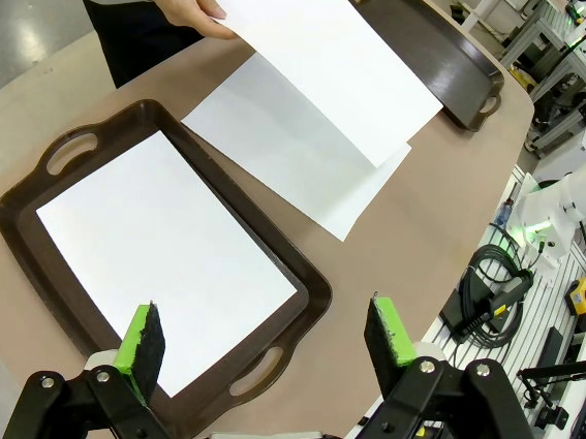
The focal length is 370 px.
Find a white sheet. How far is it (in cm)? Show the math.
Position in the image: (256, 118)
Edges: (224, 82), (376, 193)
Size in pixels = √((376 - 224)² + (193 - 82)²) = 188 px
Real size ≈ 30.0 cm
Depth = focal length · real size / size in pixels = 370 · 30.0 / 188 = 59.0 cm
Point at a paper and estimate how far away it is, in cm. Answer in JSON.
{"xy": [142, 231], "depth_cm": 46.5}
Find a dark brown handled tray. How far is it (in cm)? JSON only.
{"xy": [187, 412], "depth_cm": 39.2}
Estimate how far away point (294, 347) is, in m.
0.423
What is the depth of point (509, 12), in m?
2.577
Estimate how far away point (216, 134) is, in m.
0.546
